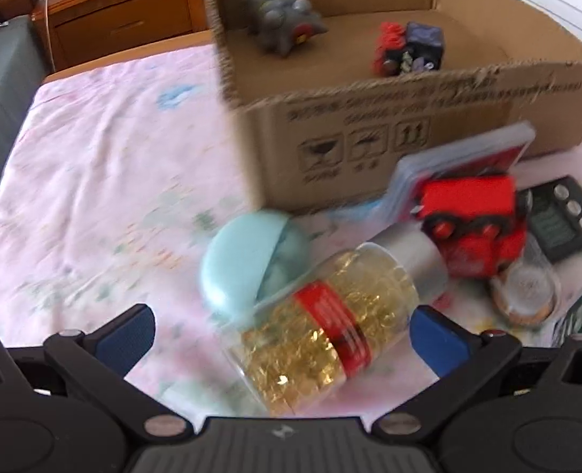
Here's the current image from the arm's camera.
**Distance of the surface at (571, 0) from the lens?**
about 14.3 inches

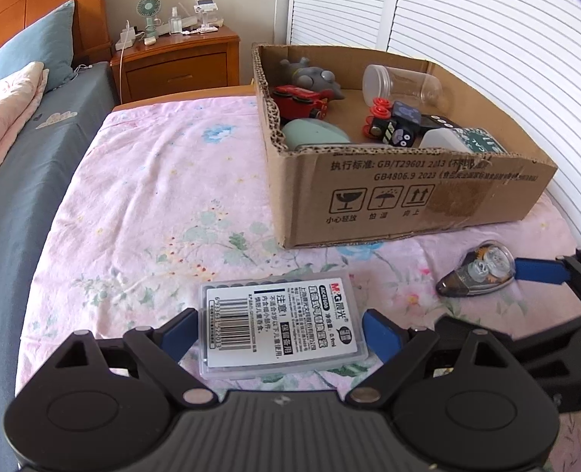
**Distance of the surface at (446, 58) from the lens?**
about 18.4 inches

